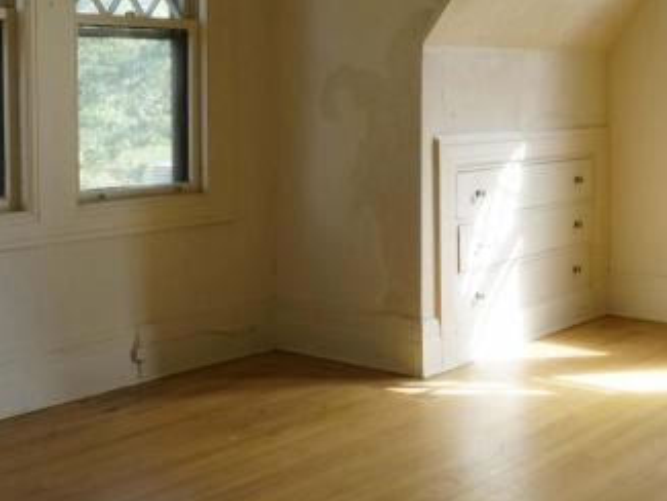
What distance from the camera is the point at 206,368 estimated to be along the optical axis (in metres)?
4.86

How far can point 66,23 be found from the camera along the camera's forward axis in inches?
168

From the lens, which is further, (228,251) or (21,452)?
(228,251)

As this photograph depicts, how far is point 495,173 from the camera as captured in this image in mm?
4853

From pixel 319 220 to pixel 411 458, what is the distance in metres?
1.53

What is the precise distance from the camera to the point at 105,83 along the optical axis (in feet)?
14.7

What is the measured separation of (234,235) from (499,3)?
1516 millimetres

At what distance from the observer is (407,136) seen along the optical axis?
14.8 feet

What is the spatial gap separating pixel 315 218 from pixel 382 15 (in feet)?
3.10

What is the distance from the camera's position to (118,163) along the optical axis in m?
4.57

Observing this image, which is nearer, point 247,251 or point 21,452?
point 21,452

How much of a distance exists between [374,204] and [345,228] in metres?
0.20

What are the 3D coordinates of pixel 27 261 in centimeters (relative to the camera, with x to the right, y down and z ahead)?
(-109, 3, 427)

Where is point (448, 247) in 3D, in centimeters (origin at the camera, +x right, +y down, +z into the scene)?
(48, -1, 463)

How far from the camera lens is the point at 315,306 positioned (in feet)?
16.3

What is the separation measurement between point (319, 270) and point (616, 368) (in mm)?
1345

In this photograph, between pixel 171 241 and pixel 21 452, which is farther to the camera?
pixel 171 241

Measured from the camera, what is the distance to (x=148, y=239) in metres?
4.65

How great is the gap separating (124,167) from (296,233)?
82 cm

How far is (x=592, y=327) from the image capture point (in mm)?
5331

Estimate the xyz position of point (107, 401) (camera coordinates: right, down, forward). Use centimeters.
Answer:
(-83, 55, 443)
